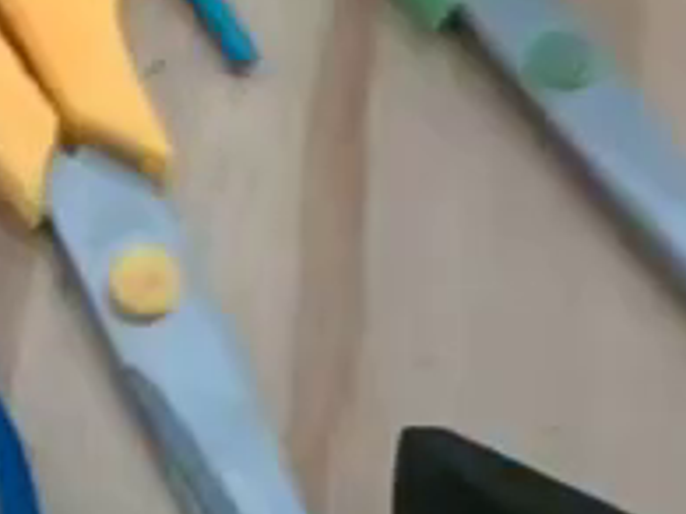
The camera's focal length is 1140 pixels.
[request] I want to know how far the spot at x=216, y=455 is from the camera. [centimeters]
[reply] ~14.8 cm
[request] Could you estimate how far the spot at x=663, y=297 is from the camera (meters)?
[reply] ~0.188 m
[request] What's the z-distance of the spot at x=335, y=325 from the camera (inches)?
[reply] ~6.6 in
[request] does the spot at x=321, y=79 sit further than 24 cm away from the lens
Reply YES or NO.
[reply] NO
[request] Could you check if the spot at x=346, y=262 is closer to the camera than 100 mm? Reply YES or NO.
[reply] NO
